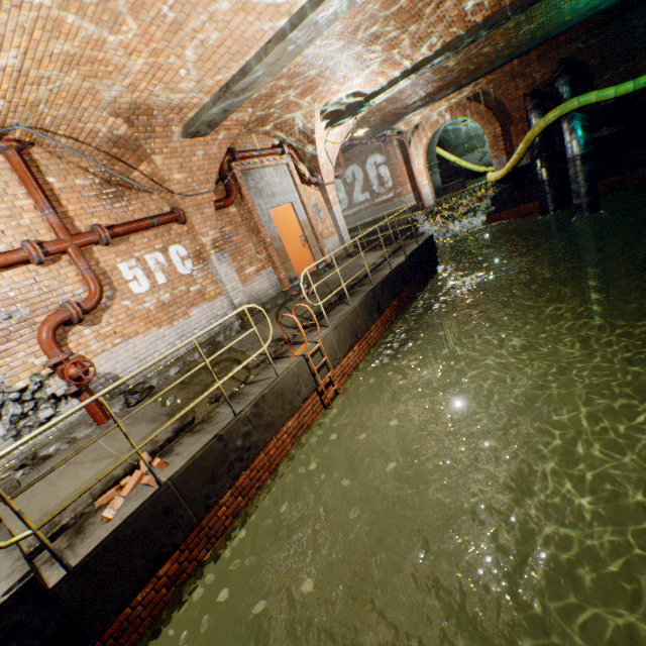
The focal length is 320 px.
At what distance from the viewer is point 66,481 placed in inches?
172

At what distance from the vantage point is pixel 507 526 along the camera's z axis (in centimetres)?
679

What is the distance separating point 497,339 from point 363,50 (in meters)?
10.9

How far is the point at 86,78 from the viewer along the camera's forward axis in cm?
402

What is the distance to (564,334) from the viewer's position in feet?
40.6

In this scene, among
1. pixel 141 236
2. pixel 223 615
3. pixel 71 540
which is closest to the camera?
pixel 71 540

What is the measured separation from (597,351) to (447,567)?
29.5ft

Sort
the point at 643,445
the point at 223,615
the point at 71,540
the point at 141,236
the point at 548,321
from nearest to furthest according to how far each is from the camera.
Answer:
the point at 71,540
the point at 223,615
the point at 141,236
the point at 643,445
the point at 548,321

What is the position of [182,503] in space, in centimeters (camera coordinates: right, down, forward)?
(-171, 219, 392)

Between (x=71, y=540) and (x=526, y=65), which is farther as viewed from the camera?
(x=526, y=65)

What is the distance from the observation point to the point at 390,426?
8.12m

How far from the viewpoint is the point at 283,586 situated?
5008 millimetres

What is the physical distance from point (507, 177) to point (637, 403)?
1140cm

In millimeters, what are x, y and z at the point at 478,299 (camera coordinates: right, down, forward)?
(7966, -1212, 16500)

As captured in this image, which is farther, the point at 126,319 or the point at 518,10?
the point at 518,10

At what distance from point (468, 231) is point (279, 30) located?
1386 centimetres

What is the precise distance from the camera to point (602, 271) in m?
11.5

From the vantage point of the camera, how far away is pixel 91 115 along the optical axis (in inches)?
185

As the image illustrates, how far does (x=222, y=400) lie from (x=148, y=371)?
5.54 feet

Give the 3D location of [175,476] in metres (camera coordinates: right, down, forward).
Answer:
(-1.78, 1.86, 3.89)

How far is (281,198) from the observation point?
30.1ft

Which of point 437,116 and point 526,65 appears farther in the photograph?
point 437,116

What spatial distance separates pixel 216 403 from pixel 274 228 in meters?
5.23
